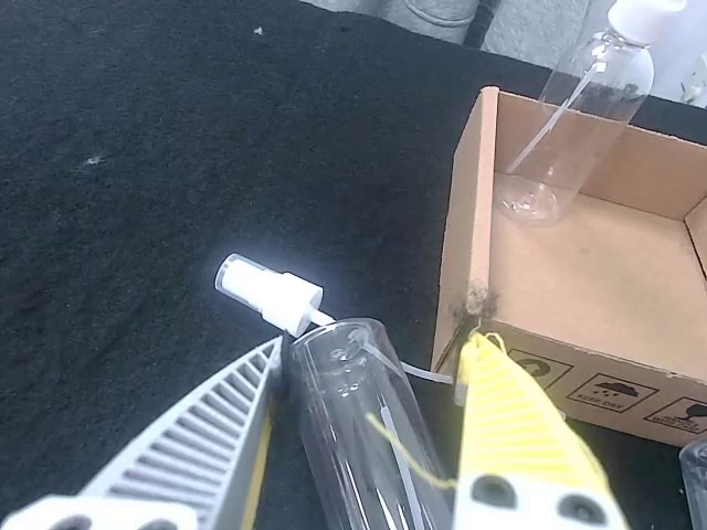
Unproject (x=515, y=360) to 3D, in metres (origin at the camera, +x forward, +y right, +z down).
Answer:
(0.191, 0.066, 0.038)

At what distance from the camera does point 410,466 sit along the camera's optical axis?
0.496ft

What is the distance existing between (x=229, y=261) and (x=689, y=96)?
0.419m

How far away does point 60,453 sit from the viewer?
0.598 feet

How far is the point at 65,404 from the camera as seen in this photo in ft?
0.634

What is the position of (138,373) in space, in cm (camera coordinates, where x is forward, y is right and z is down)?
(20.5, -8.2, 4.7)

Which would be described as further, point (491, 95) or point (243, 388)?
point (491, 95)

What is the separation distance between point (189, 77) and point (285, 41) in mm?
84

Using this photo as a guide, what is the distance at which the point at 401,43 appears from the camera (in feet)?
1.295

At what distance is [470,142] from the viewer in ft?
0.899

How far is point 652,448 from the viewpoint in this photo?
215 millimetres

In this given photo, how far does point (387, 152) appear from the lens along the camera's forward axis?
31.2 cm

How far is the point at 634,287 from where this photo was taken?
27.0 cm

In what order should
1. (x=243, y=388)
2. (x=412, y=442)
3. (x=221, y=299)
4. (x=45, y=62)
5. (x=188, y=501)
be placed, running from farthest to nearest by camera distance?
(x=45, y=62), (x=221, y=299), (x=412, y=442), (x=243, y=388), (x=188, y=501)

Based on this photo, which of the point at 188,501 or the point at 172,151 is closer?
the point at 188,501

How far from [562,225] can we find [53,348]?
267 mm

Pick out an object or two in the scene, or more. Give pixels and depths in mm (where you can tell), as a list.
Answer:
- clear bottle (354,443)
- cardboard box (475,221): 208 mm
- capped bottle (574,110): 240 mm

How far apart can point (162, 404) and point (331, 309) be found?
83mm
